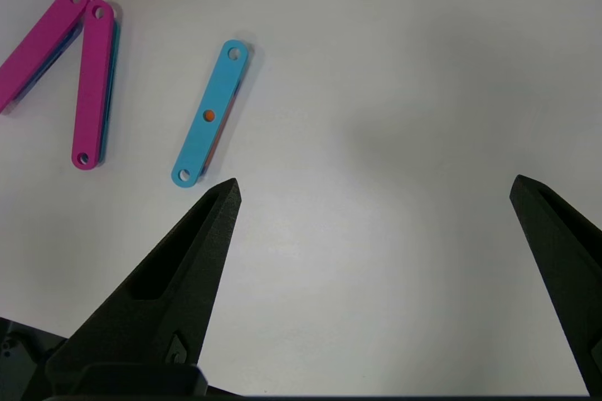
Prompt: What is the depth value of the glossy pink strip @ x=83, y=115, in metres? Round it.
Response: 0.28

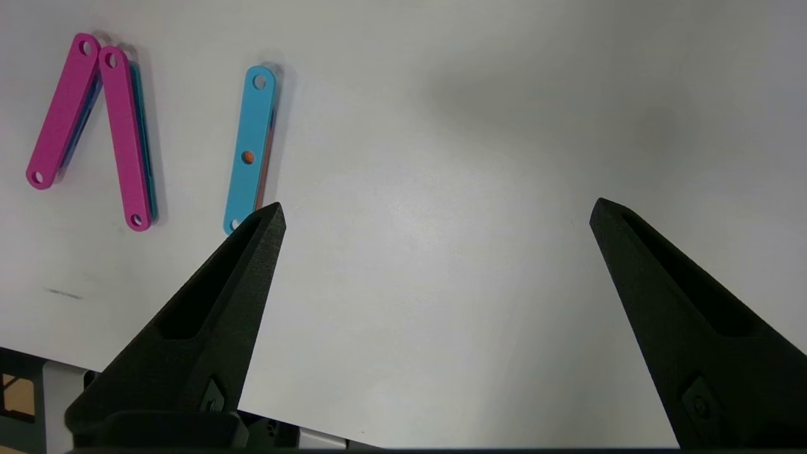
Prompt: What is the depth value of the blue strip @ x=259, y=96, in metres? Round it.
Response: 0.26

